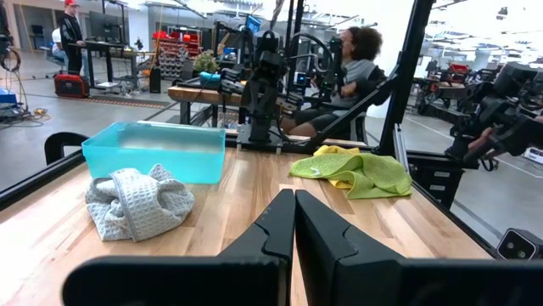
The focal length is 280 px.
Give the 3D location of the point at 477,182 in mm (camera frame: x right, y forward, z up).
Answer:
(2420, 3230, -317)

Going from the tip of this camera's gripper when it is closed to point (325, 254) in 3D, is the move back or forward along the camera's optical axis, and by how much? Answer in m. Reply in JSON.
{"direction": "back", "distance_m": 0.045}

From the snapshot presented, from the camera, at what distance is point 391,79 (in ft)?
2.366

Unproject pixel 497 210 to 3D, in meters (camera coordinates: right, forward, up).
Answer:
(2.134, 2.586, -0.521)

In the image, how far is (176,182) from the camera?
427mm

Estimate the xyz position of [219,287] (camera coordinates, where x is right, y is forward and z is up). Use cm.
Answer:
(-0.7, 3.5, -1.7)

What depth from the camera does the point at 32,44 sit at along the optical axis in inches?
171.60

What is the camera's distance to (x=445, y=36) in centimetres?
423.8

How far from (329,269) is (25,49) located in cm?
614.5

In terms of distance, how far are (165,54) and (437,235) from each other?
15.018ft

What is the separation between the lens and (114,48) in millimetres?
4495

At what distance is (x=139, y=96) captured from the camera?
513.2cm

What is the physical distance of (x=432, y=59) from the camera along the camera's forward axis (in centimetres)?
418.4

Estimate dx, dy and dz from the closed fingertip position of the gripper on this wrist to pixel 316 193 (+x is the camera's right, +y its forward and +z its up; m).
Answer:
(0.079, 0.453, -0.058)

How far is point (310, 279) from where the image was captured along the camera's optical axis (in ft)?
0.254

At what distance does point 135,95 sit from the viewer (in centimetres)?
515.0

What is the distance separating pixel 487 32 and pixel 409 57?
15.513 ft

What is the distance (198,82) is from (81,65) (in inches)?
147.61

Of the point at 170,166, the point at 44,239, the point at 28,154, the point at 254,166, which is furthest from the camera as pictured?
the point at 28,154

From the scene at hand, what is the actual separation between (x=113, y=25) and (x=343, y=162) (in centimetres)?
510.6

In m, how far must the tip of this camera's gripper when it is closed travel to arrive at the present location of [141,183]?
0.343

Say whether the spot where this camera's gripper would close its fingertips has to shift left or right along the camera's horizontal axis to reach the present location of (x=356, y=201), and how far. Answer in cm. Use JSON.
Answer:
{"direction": "right", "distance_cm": 15.7}

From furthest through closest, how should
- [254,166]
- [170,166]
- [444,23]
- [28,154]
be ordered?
[444,23] → [28,154] → [254,166] → [170,166]

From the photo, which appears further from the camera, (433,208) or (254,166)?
(254,166)

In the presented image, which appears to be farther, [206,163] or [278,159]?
[278,159]

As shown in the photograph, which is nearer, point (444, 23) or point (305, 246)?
point (305, 246)

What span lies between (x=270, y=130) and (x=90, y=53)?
505.0 centimetres
